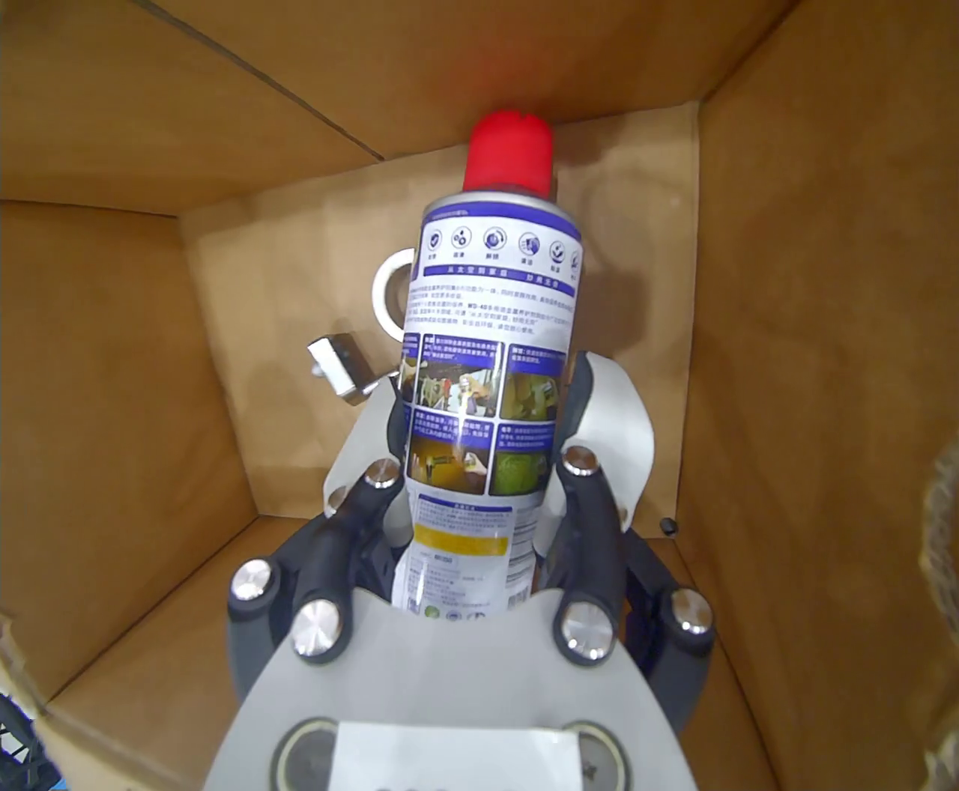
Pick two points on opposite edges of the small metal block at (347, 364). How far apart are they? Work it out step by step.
Physical span ≈ 2.5 cm
Opposite edges: (325, 378), (363, 356)
Span in pixels = sqrt((363 - 325)^2 + (378 - 356)^2) = 44 px
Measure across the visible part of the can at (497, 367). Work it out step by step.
Physical span ≈ 5.4 cm
Opposite edges: (401, 354), (562, 377)
Span in pixels = sqrt((562 - 401)^2 + (377 - 354)^2) = 163 px
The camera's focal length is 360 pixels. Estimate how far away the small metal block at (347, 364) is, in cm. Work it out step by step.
Depth = focal length * physical span / span in pixels = 360 * 2.5 / 44 = 20.5 cm
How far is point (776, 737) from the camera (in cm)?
10.1
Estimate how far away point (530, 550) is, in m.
0.12
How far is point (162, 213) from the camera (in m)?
0.20
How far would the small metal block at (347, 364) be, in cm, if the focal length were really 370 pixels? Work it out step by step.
Depth = focal length * physical span / span in pixels = 370 * 2.5 / 44 = 21.0 cm
